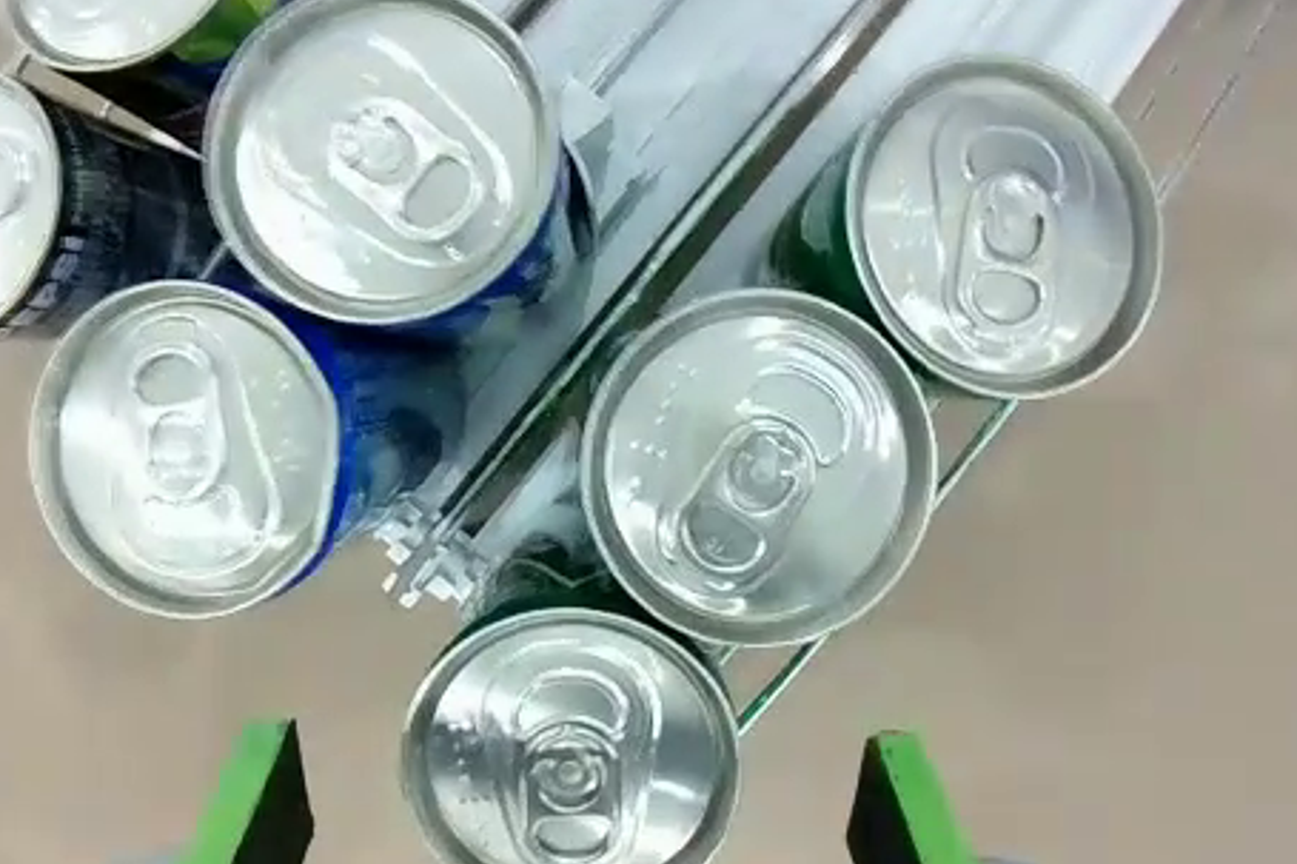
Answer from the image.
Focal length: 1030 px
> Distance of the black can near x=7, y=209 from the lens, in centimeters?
16.1cm
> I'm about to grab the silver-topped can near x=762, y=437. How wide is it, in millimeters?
52mm
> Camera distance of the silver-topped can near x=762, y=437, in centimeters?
14.4cm
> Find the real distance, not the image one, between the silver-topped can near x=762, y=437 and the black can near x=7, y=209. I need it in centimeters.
13.5cm
